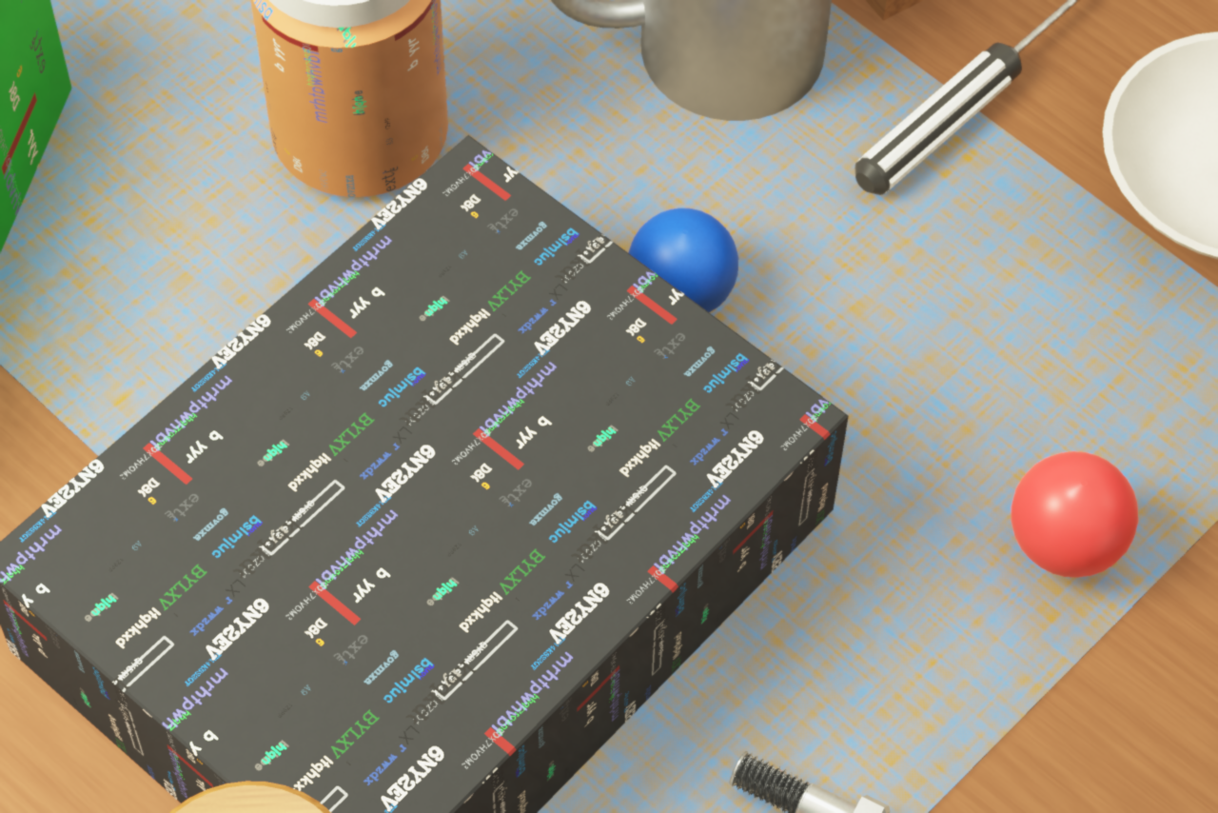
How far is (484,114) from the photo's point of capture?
993 millimetres

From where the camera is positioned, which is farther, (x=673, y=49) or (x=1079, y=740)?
(x=673, y=49)

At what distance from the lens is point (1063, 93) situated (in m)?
1.00

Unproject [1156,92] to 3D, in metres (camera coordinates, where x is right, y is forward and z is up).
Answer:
(0.192, 0.985, 0.110)

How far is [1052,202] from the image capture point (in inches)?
38.42

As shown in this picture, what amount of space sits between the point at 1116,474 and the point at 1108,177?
14.6cm

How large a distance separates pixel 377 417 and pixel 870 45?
0.861ft

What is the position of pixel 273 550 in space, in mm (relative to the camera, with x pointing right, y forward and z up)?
(-99, 832, -43)

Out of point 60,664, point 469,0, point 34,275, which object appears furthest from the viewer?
point 469,0

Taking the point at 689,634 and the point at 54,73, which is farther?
the point at 54,73

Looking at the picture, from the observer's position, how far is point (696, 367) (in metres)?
0.87

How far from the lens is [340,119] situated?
92.9 centimetres

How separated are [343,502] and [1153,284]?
299 millimetres

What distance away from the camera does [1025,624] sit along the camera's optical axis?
0.89 meters

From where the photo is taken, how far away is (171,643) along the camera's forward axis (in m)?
0.82

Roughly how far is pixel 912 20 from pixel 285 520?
32.5 cm

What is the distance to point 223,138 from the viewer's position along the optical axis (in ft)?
3.23
